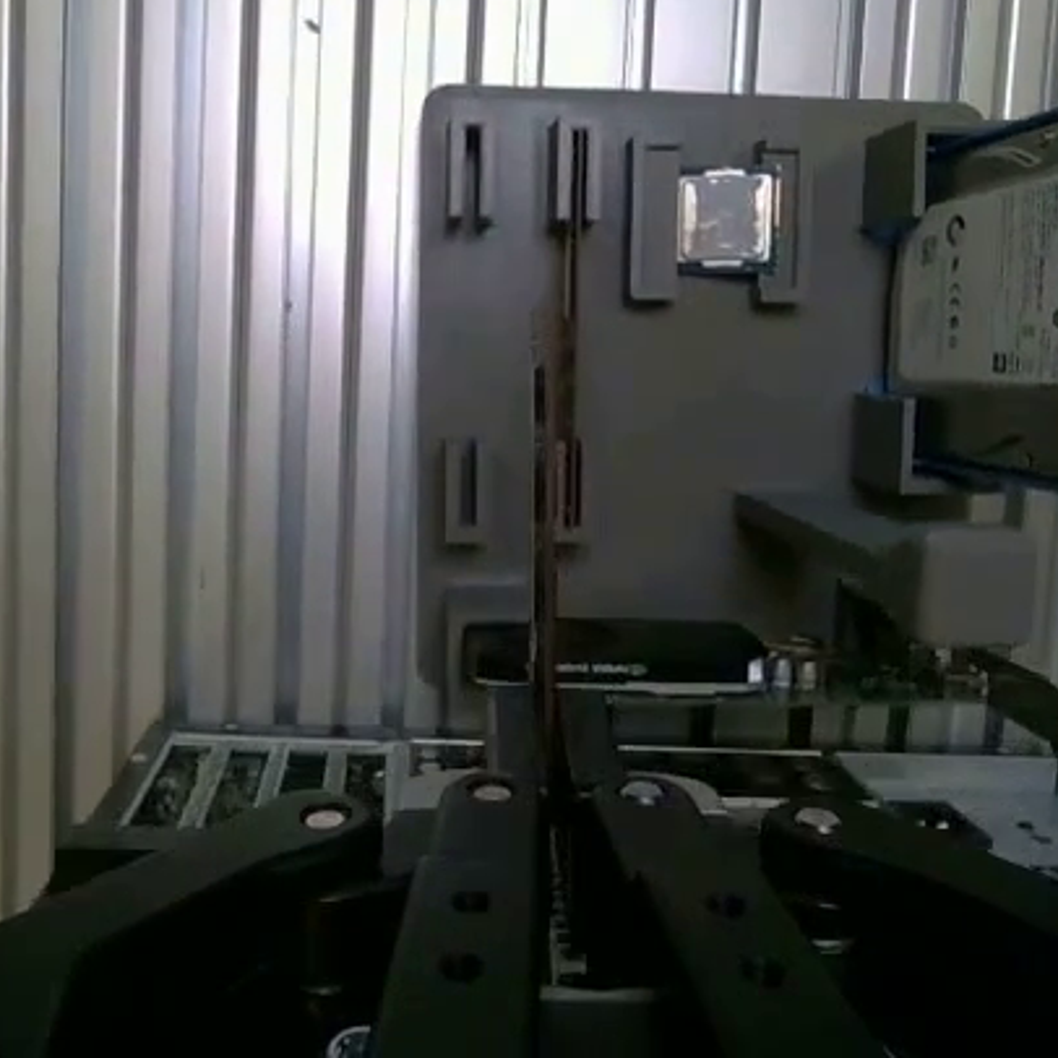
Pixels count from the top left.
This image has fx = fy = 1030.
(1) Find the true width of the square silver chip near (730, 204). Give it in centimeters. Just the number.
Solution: 3.4
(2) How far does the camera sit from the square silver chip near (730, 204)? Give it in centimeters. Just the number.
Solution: 35.3
